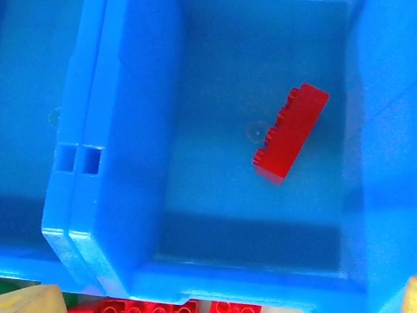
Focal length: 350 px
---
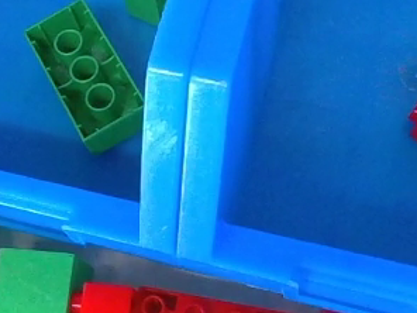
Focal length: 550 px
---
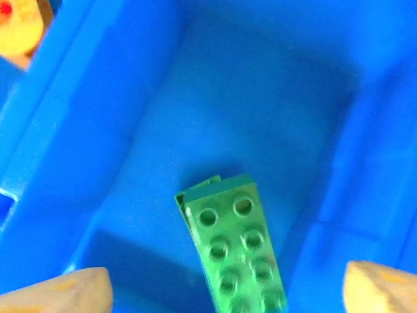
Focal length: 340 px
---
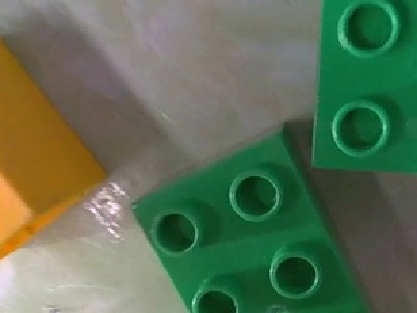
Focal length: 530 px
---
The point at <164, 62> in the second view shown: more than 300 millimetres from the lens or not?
no
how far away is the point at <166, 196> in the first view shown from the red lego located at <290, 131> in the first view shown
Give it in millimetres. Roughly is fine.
I'd say 100 millimetres.
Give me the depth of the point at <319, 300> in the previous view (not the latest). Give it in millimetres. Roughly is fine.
Estimated at 152 millimetres.
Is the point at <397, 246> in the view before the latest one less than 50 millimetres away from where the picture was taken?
no
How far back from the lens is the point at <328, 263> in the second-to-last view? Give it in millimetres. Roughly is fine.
Depth: 161 millimetres.
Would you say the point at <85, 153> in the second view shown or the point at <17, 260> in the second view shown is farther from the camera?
The point at <85, 153> in the second view shown lies farther out.
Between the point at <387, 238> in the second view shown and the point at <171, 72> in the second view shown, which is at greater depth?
That would be the point at <387, 238> in the second view shown.
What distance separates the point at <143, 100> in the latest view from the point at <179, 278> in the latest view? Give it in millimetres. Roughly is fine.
Approximately 39 millimetres.
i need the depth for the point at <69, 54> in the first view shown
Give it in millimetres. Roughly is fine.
Maybe 281 millimetres.
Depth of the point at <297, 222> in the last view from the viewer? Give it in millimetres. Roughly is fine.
I'd estimate 93 millimetres.
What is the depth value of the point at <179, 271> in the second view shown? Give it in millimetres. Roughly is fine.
Somewhere near 235 millimetres.
